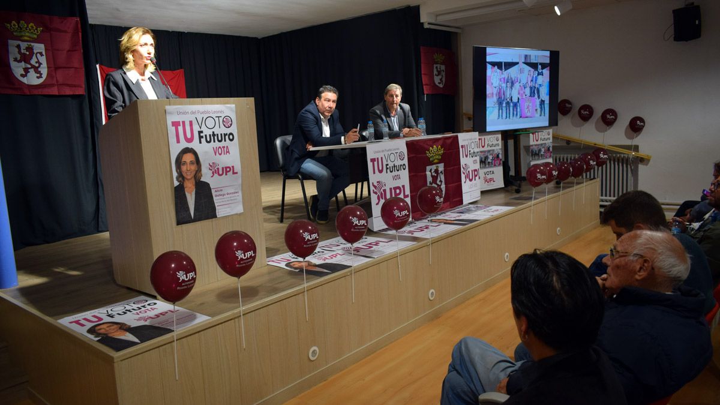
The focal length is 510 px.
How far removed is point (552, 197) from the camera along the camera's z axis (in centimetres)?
465

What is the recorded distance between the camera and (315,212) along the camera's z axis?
4.42m

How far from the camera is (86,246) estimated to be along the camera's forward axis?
4.07 m

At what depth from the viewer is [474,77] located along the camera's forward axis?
4.73 metres

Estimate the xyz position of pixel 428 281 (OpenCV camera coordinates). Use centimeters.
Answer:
(42, 48, 311)

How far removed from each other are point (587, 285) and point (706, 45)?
6.10m

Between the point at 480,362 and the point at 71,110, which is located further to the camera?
the point at 71,110

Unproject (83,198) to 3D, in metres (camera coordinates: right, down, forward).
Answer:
(-2.56, -0.04, 4.73)

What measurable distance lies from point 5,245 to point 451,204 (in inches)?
118

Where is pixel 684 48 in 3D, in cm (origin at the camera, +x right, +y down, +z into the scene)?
(374, -178, 588)

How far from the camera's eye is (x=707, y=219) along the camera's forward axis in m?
2.76

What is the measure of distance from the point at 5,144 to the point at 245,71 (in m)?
5.60

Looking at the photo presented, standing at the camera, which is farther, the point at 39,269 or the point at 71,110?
the point at 71,110

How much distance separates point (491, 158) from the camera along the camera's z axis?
476 cm

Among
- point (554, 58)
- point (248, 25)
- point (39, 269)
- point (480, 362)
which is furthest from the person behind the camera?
point (248, 25)

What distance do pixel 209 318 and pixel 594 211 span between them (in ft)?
15.5

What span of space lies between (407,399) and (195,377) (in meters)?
0.91

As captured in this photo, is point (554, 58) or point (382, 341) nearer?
point (382, 341)

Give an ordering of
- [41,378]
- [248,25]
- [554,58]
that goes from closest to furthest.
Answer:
[41,378] < [554,58] < [248,25]

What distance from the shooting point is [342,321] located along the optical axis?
8.35 ft

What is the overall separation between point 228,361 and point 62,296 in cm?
113

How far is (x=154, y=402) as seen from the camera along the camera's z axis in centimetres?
182

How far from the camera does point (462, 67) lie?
26.2 ft
